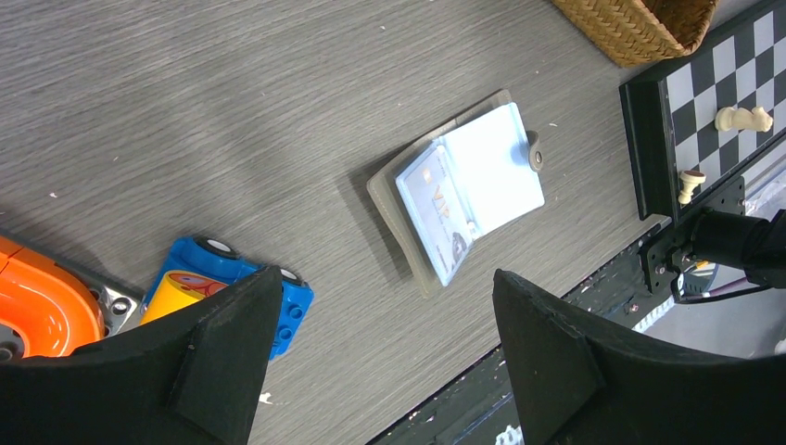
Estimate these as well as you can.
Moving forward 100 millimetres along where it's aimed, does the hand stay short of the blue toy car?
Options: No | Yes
No
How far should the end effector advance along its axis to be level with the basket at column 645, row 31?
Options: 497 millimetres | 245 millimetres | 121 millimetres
245 millimetres
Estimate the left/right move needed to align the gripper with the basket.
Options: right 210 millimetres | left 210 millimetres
right 210 millimetres
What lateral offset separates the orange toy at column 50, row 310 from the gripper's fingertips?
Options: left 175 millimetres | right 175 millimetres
left 175 millimetres
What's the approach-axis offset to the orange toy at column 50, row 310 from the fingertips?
17 millimetres
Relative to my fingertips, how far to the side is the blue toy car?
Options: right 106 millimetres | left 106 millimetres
left 106 millimetres
